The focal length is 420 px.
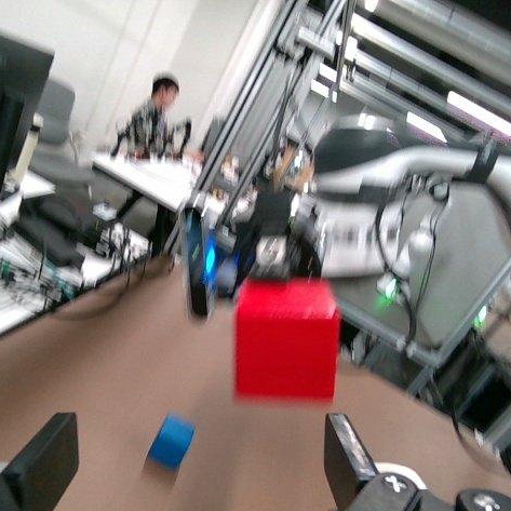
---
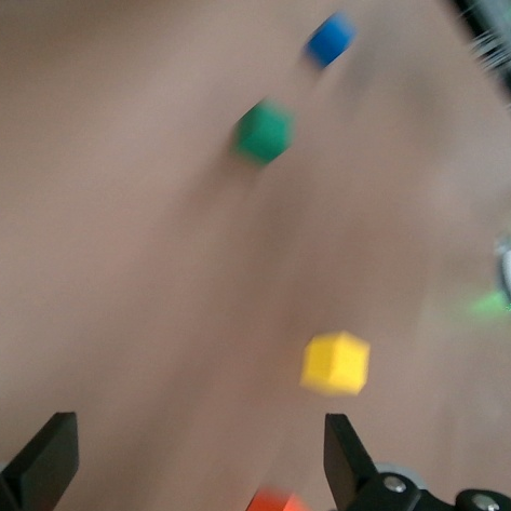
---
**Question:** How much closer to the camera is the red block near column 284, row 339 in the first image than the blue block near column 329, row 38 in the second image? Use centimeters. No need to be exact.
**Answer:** 38

